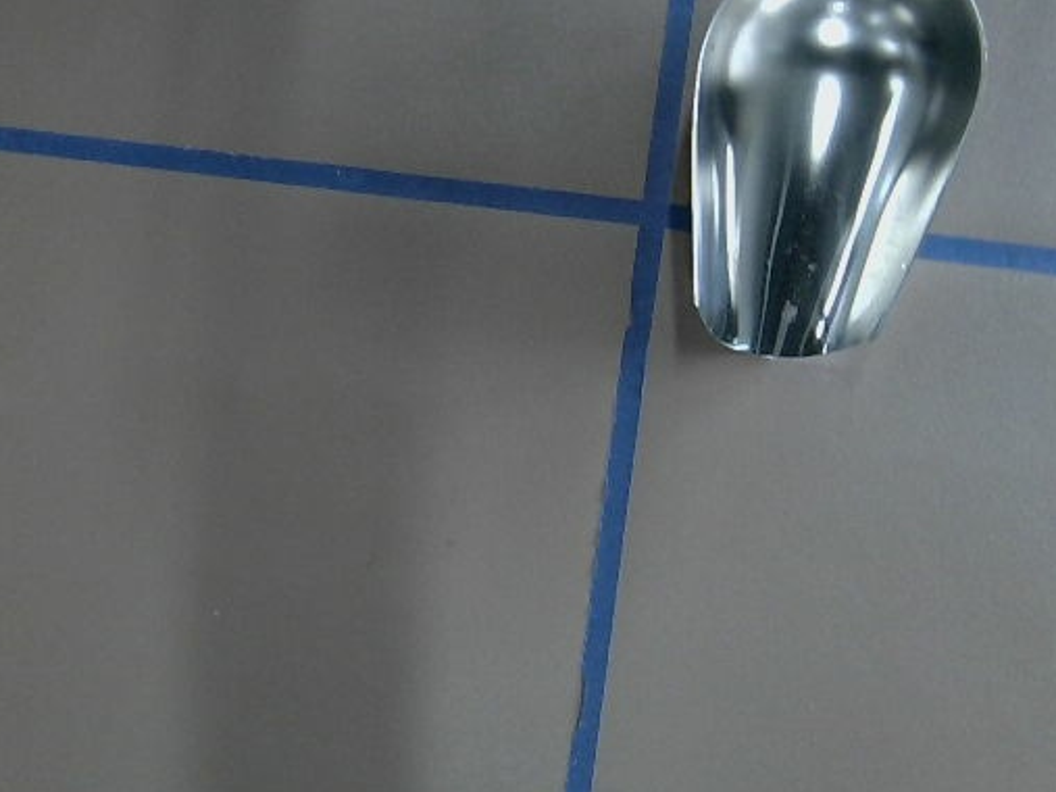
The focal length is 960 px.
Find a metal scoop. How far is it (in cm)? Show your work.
Location: (842, 53)
Edge pixels: (694, 118), (967, 118)
Span in pixels = 967 - 694 = 273 px
Real span: about 9.2 cm
Distance = focal length * real span / span in pixels = 960 * 9.2 / 273 = 32.4 cm
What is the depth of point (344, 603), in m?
0.384
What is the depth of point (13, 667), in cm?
39.2
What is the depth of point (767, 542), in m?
0.374
